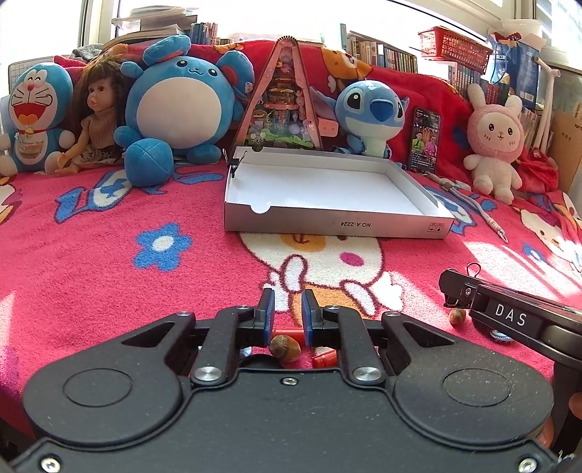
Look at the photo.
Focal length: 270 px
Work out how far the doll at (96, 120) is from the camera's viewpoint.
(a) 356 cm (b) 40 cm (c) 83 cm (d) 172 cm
b
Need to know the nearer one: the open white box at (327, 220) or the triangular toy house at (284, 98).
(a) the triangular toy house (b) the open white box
b
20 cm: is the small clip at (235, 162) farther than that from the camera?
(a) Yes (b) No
a
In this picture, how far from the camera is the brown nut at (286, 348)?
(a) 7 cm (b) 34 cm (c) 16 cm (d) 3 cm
c
